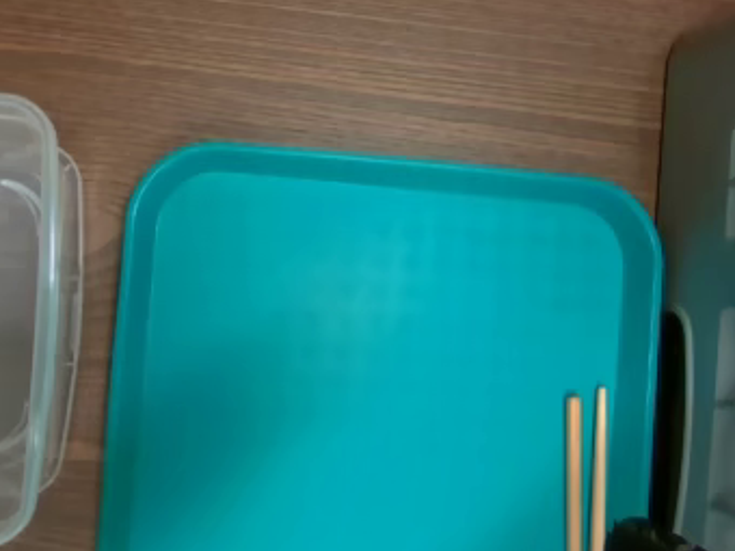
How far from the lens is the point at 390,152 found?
414 millimetres

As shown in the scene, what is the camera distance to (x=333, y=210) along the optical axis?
0.401 meters

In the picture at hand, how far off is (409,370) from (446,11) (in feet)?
0.691

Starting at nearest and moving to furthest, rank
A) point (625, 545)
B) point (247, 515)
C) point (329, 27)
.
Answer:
point (625, 545), point (247, 515), point (329, 27)

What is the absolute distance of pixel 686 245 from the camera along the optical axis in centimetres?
42.1

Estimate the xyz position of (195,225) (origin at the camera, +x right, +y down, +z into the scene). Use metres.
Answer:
(-0.096, -0.028, 0.384)

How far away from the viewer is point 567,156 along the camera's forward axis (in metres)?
0.437

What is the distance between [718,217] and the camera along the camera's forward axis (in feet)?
1.314

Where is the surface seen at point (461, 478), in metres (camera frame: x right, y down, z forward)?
(0.052, 0.116, 0.408)

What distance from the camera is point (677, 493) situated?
402mm

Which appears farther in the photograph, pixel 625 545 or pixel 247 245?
pixel 247 245

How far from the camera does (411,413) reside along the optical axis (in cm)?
40.5

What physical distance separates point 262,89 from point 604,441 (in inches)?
11.10

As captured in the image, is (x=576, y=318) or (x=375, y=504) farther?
(x=576, y=318)

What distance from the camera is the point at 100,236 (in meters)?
0.374

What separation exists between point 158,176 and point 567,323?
0.814ft

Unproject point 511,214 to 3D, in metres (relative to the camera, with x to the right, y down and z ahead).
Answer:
(0.081, -0.035, 0.424)

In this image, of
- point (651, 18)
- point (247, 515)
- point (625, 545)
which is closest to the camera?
point (625, 545)

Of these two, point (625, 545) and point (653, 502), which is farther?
point (653, 502)

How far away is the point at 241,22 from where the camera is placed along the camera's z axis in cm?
39.9

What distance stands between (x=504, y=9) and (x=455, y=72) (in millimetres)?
49

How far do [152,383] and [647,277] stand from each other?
28.8cm

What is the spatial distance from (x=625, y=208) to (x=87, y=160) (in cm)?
30.6
